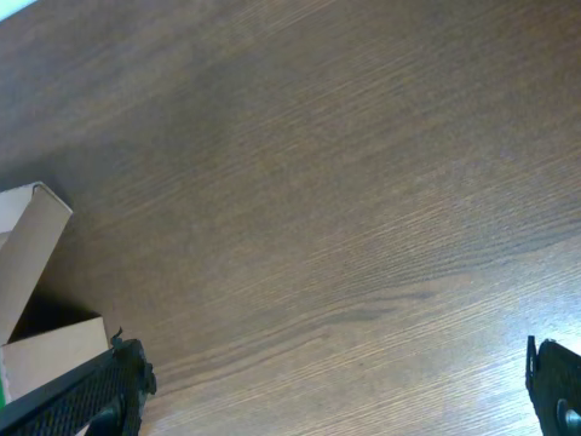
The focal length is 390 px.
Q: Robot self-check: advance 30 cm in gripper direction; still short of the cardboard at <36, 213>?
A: No.
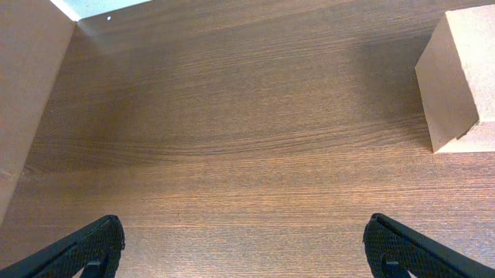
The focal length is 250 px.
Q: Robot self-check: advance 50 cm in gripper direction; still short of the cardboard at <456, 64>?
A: No.
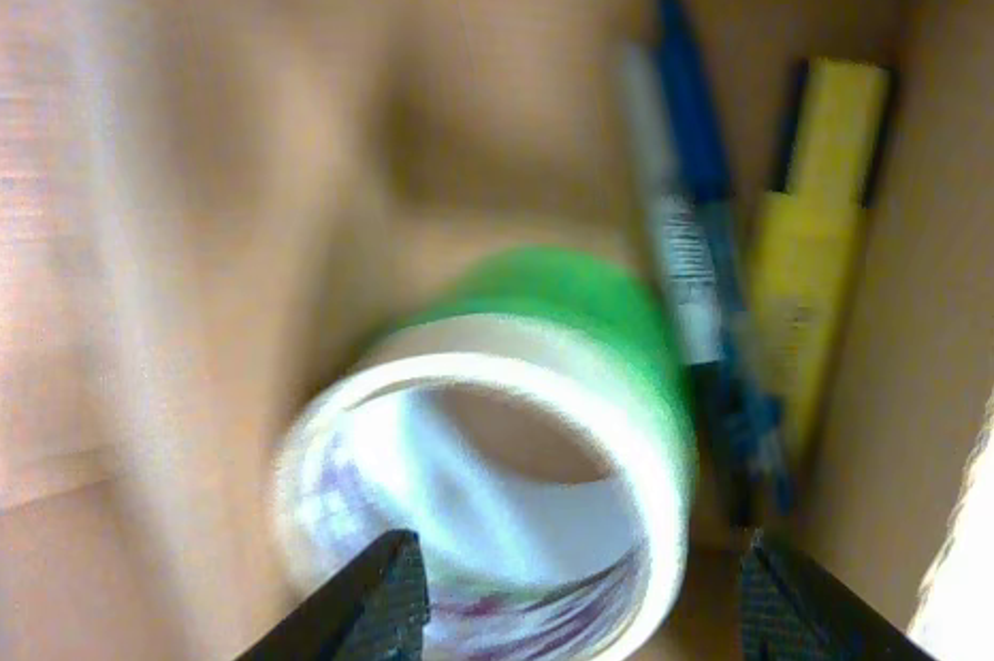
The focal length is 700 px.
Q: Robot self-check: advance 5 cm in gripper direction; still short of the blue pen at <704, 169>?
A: Yes.
